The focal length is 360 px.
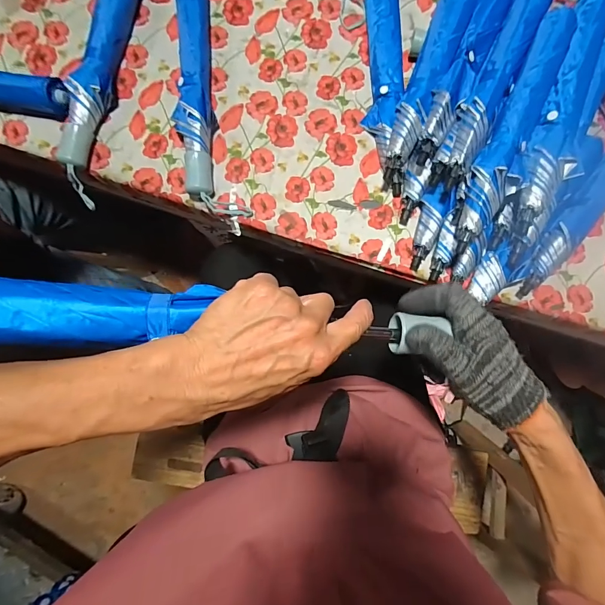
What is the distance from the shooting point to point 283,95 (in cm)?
59.5

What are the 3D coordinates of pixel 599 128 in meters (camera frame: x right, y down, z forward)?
(0.479, -0.279, 0.536)

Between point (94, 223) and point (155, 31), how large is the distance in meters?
0.754

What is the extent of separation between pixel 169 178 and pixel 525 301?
22.98 inches

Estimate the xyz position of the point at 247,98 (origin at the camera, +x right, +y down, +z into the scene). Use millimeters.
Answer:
(-84, -331, 603)

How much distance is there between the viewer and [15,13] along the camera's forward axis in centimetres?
68.1

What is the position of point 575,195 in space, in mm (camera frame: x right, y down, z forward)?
(414, -162, 506)

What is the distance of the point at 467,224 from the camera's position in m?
0.464

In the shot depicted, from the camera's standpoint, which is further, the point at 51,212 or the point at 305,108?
the point at 51,212

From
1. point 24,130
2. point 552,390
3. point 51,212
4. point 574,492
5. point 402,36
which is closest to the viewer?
point 574,492

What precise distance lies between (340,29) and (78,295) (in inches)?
23.97

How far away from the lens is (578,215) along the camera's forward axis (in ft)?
1.615

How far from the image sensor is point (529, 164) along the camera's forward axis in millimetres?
451

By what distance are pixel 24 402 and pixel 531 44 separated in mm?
659

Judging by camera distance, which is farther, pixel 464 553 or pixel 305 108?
pixel 305 108

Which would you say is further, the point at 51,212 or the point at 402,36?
the point at 51,212

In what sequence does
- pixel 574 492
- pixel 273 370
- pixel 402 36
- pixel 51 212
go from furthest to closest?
pixel 51 212 > pixel 402 36 > pixel 574 492 > pixel 273 370

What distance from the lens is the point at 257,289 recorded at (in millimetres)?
252

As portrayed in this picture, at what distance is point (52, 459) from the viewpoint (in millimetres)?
1293

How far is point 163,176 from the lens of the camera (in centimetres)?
59.9

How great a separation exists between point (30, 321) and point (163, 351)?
0.087 meters

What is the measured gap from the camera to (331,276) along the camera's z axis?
41.96 inches

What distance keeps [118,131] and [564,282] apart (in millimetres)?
741
